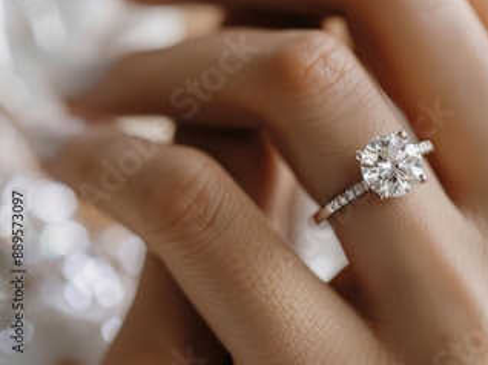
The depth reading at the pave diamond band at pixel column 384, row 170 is one hundred eighty-three millimetres.
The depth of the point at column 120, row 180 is one hundred eighty-five millimetres.
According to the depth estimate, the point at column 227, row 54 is one hundred ninety millimetres from the camera.
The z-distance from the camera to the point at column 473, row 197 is one hundred ninety-nine millimetres.
